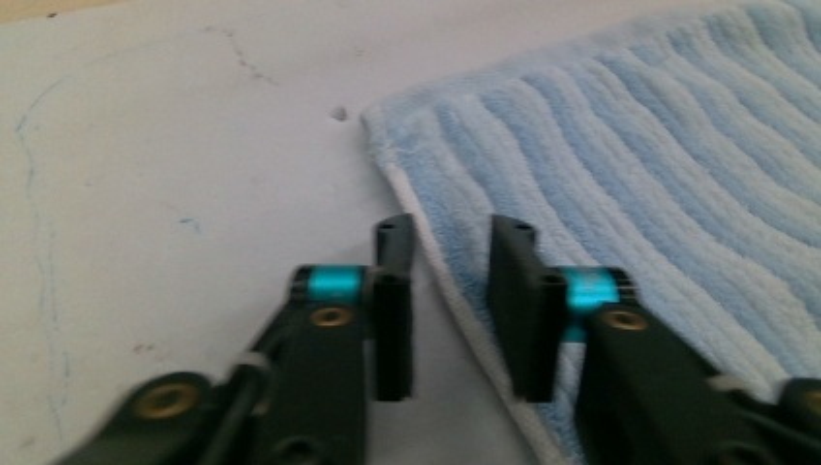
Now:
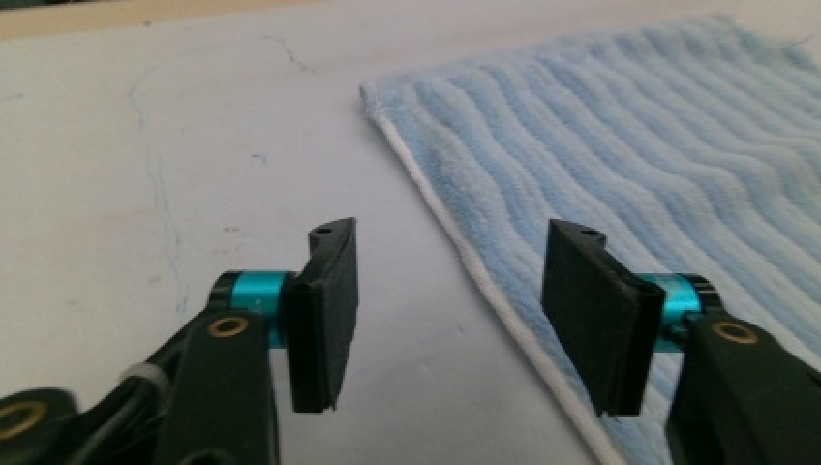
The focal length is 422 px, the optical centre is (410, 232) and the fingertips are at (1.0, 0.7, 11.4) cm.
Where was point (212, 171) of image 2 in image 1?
[122, 250]
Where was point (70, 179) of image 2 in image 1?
out of view
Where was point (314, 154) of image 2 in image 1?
[269, 214]
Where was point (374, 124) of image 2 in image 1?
[380, 174]
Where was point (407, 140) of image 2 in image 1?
[424, 201]
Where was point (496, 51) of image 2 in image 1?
[544, 46]
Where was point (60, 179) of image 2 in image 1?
out of view
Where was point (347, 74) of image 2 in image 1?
[316, 83]
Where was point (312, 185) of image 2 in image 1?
[263, 266]
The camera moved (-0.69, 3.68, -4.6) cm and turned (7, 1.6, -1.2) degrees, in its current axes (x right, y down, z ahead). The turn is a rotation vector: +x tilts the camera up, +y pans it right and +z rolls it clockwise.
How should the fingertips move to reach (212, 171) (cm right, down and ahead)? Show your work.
Same point in image 1: (122, 250)
Lens distortion: small
Without the rotation = (122, 250) rotated by (-7, -1.6, 1.2) degrees = (100, 297)
Disparity in y = 297 − 171 = 126 px
Pixels from centre = 297 − 232 = 65 px
Depth = (focal length × move down − pixels from centre × move ahead) ÷ disparity = (422 × 3.68 − 65 × (-4.6)) ÷ 126 = (1552.96 − (-299)) ÷ 126 = 1851.96 ÷ 126 = 14.7 cm
Right of the camera = (x − centre x) × depth ÷ focal length = (212 − 410) × 14.7 ÷ 422 = -6.9 cm
Down from the camera = (y − centre y) × depth ÷ focal length = (171 − 232) × 14.7 ÷ 422 = -2.1 cm
Offset = (right, down, depth) − fingertips = (-6.9, -2.1, 14.7) − (1.0, 0.7, 11.4) = (-7.9, -2.8, 3.3) cm
Between the fingers? no
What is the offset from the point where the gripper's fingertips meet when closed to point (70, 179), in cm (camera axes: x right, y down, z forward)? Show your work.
Same point in image 1: out of view, so can't triangulate
Depth ≈ 14.6 cm
Right of the camera ≈ -11.9 cm
Down from the camera ≈ -1.9 cm
Offset = (right, down, depth) − fingertips = (-11.9, -1.9, 14.6) − (1.0, 0.7, 11.4) = (-12.9, -2.6, 3.2) cm
Between the fingers? no
